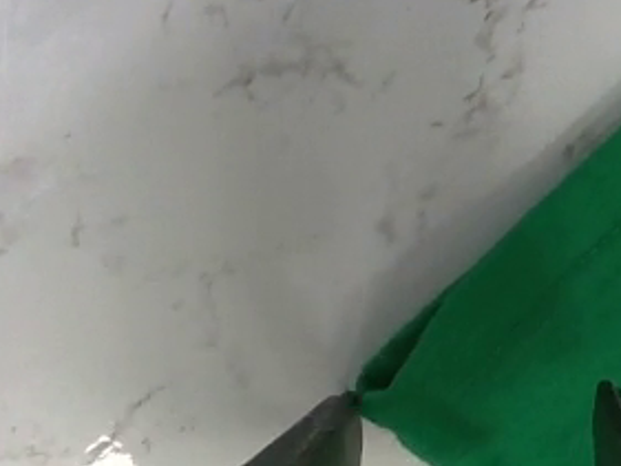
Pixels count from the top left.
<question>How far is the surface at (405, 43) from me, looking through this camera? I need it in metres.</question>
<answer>0.133m</answer>
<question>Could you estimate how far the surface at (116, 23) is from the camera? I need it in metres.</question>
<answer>0.127m</answer>
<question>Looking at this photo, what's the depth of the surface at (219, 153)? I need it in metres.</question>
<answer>0.135m</answer>
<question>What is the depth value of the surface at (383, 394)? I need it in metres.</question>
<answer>0.146m</answer>
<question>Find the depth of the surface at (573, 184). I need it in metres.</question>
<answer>0.141m</answer>
